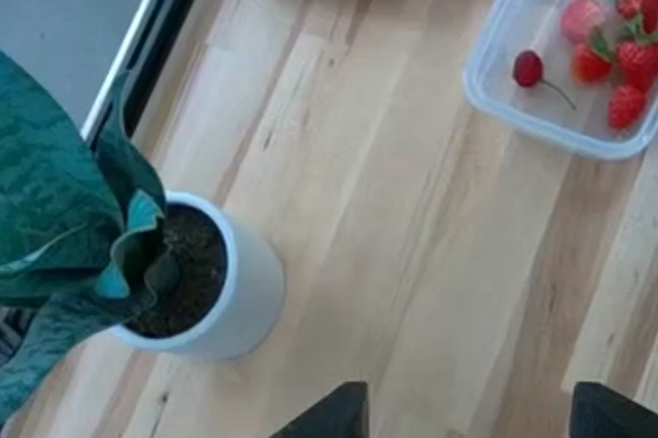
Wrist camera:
- Do we move right or left to line up with the small strawberry at <625, 108>?
[A] right [B] left
- [A] right
- I want to know how far the small strawberry at <625, 108> is from the camera.
[A] 823mm [B] 401mm
- [B] 401mm
- I'd like to know the vertical offset, gripper frame, from my fingers' line to the small strawberry at <625, 108>.
[A] 37mm up [B] 37mm down
- [A] 37mm up
